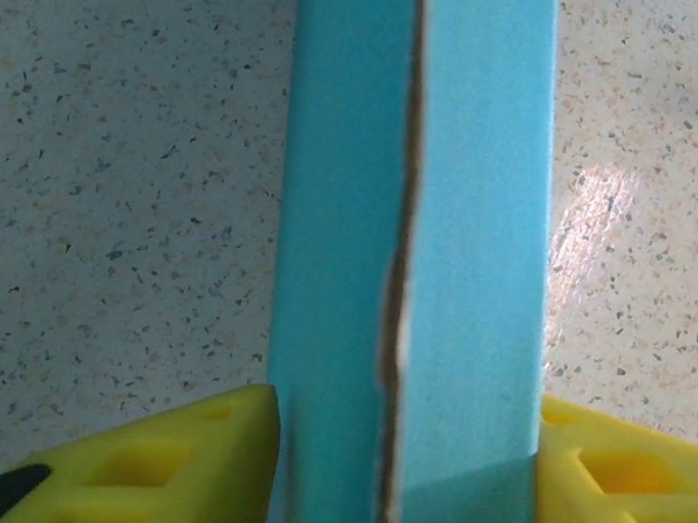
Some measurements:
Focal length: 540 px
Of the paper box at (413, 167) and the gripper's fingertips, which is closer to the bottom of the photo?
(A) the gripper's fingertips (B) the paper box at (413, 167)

(A)

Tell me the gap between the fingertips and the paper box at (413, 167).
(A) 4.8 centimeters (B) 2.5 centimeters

(A)

